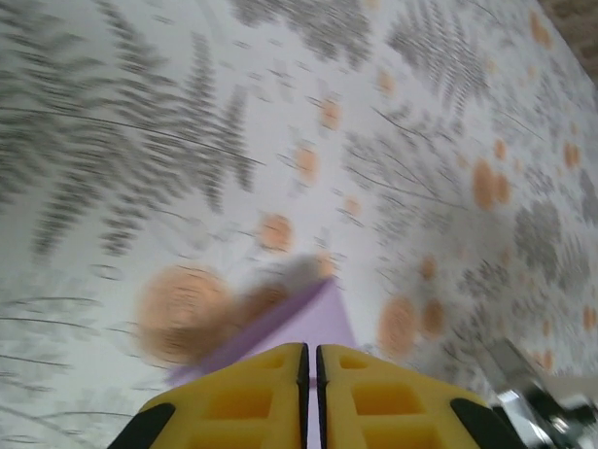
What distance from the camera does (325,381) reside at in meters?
0.071

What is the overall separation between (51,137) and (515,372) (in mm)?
233

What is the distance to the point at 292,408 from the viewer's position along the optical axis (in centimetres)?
6.3

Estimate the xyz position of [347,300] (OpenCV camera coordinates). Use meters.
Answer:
(0.028, 0.044, 0.218)

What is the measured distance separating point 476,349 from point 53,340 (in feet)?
1.013

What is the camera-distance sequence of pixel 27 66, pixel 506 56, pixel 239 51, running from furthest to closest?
pixel 506 56, pixel 239 51, pixel 27 66

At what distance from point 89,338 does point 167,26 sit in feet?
0.414

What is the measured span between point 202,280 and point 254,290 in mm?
27

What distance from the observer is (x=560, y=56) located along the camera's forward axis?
0.520m

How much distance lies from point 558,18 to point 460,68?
323 millimetres

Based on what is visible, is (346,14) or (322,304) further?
(346,14)

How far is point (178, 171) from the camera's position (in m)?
0.157

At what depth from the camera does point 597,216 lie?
615mm

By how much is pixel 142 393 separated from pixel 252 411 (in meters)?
0.091

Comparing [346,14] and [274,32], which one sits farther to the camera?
[346,14]

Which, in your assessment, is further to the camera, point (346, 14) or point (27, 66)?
point (346, 14)

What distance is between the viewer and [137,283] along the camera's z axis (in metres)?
0.145

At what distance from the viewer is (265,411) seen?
0.073 metres

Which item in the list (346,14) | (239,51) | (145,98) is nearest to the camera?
(145,98)

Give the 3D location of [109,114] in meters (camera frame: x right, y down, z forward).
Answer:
(-0.071, -0.041, 0.141)

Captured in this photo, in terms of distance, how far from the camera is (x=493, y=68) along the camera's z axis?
36.7cm

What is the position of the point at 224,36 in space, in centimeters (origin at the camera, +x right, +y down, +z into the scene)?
(-3.5, -8.7, 17.4)

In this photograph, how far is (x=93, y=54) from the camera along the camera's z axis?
0.455 ft
